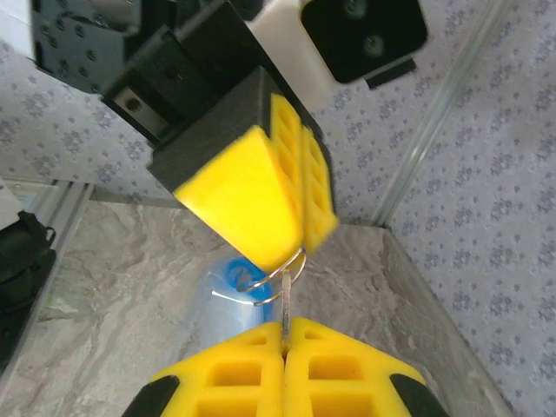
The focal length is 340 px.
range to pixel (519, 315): 0.58 meters.
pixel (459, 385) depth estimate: 0.56 meters.
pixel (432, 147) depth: 0.81 meters.
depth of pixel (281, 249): 0.10 meters.
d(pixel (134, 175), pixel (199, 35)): 0.68 meters.
